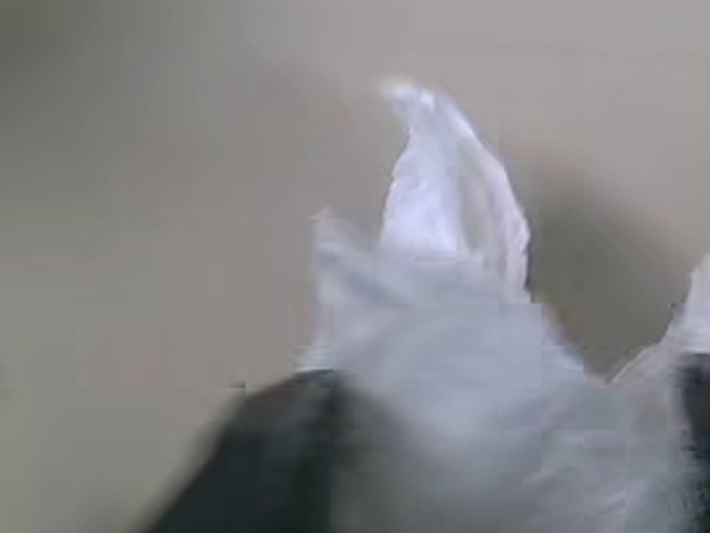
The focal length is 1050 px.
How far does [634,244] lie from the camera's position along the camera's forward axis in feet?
0.45

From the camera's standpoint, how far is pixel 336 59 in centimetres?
16.3

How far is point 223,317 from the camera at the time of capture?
138 millimetres

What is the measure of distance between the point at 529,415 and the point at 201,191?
0.07 metres

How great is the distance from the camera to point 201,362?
0.439 feet

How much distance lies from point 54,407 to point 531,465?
7.0 cm

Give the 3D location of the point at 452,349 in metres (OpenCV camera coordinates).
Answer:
(0.009, 0.008, 0.101)

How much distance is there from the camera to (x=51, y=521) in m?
0.13

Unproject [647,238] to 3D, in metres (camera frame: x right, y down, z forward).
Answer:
(0.039, -0.004, 0.139)

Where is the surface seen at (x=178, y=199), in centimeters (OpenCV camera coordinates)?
(-2.5, -0.9, 15.1)

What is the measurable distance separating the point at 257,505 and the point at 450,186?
0.202ft

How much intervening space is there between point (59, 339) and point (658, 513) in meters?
0.09

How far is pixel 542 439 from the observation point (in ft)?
0.31

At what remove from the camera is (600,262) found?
0.14 meters

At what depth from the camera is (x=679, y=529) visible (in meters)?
0.09

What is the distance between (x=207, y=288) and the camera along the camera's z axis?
0.465 feet
